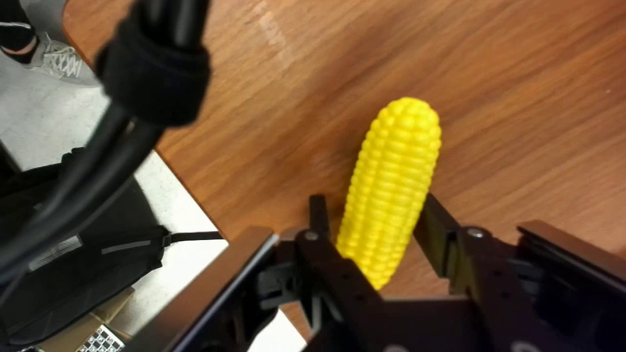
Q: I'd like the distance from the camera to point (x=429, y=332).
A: 8.4 centimetres
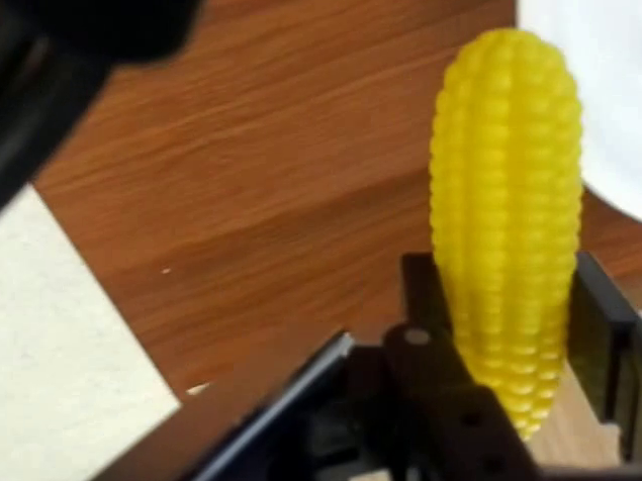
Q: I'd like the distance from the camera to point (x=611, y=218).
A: 37.4 centimetres
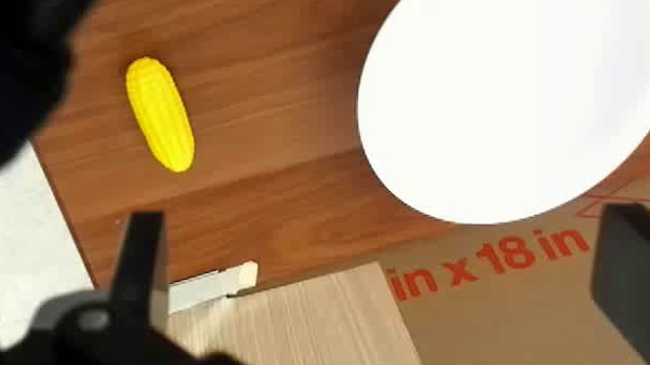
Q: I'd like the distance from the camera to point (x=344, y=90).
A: 58.0 centimetres
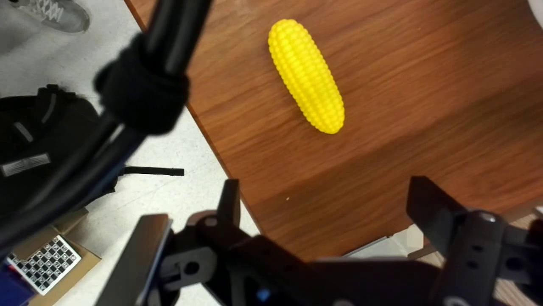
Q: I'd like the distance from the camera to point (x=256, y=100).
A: 26.1 centimetres
